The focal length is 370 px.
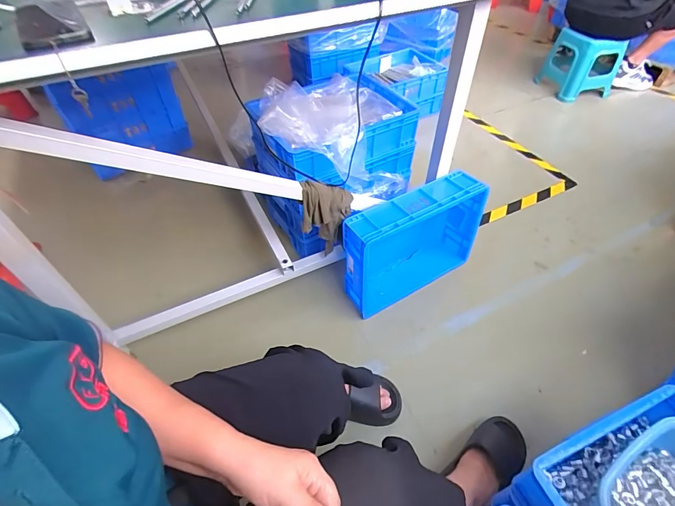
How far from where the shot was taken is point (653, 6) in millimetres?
1524

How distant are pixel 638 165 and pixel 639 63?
0.771m

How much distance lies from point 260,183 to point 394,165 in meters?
0.487

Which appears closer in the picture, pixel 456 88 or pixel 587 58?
pixel 456 88

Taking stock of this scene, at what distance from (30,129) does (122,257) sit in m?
0.765

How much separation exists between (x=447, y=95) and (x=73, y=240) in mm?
1175

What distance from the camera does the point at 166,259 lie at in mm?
1245

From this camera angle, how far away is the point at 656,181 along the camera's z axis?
1.372 meters

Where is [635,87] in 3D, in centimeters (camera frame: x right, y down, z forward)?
(151.3, -83.8, 188.3)

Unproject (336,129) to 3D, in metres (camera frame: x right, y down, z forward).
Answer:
(-0.003, -0.290, 0.873)

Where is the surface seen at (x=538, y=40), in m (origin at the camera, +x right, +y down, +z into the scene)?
(1.261, -1.329, 2.329)

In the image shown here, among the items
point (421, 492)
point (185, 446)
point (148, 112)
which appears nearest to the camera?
point (185, 446)

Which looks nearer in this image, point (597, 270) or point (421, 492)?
point (421, 492)

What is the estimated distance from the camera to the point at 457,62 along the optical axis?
0.807 m

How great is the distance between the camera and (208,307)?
0.954m

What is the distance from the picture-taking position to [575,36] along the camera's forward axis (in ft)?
5.786

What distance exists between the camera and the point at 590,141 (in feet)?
6.280

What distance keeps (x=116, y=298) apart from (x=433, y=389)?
1.013 metres

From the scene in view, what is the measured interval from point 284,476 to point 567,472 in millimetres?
500

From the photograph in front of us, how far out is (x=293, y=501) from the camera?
1.122 feet

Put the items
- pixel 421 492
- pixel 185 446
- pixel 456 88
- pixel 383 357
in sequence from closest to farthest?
1. pixel 185 446
2. pixel 421 492
3. pixel 456 88
4. pixel 383 357

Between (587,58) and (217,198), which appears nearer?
(217,198)

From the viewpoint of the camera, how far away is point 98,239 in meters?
1.199
